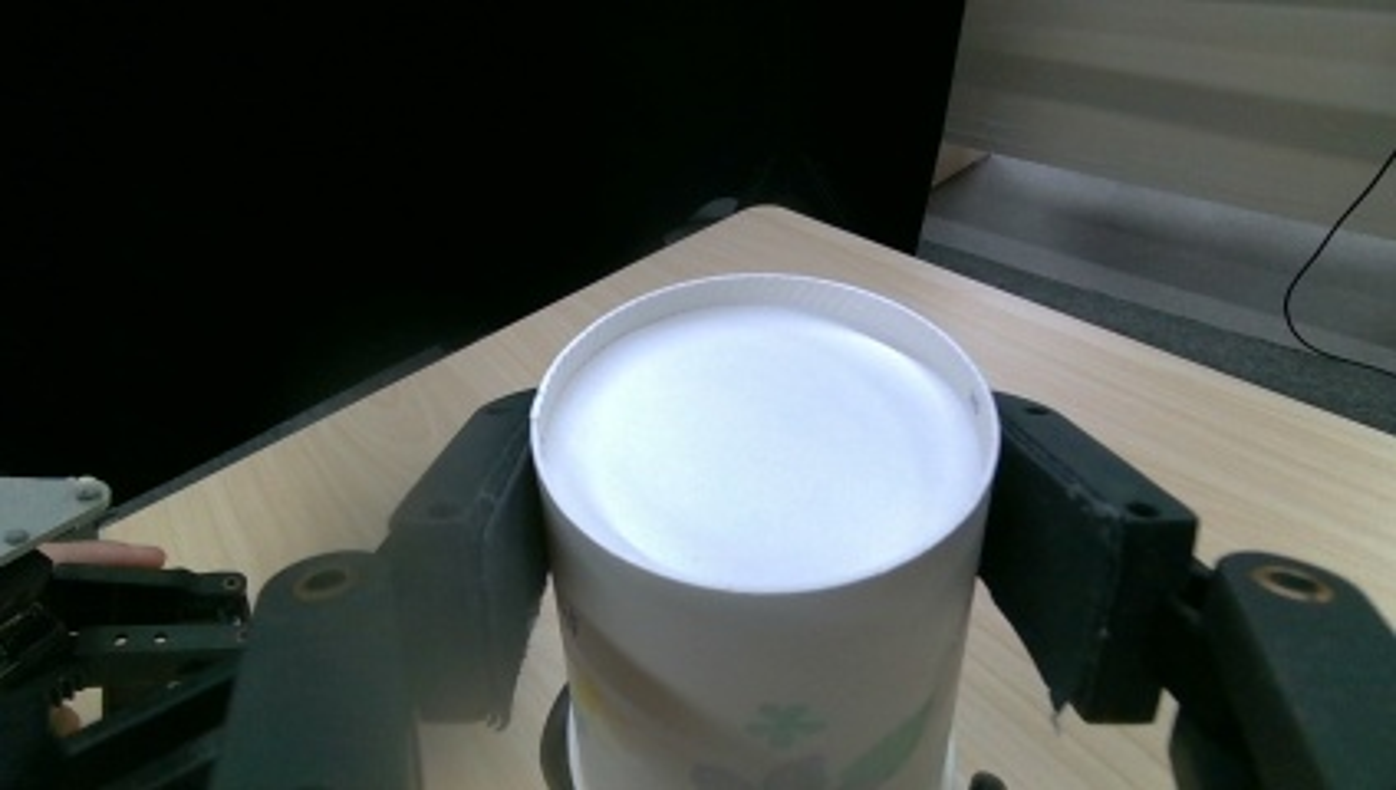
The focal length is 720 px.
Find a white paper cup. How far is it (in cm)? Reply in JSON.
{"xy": [768, 419], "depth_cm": 8.7}
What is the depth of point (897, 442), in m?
0.08
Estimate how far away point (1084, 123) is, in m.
1.47
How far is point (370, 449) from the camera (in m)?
0.42
